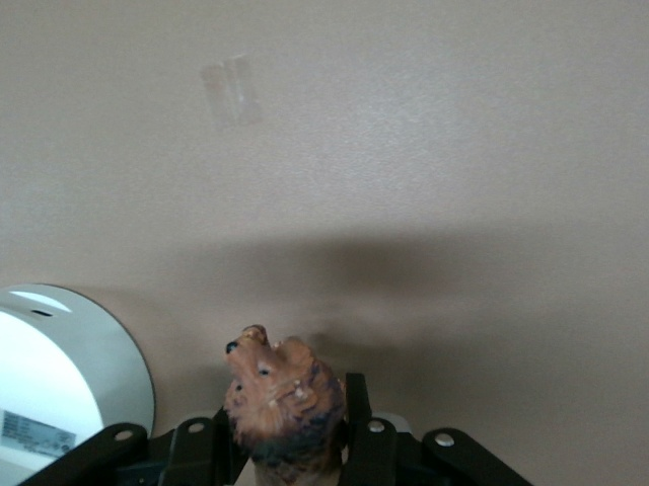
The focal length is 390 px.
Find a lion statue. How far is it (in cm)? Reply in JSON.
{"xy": [285, 406], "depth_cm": 9.8}
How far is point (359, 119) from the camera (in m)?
0.17
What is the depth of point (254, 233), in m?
0.18
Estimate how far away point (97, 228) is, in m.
0.18
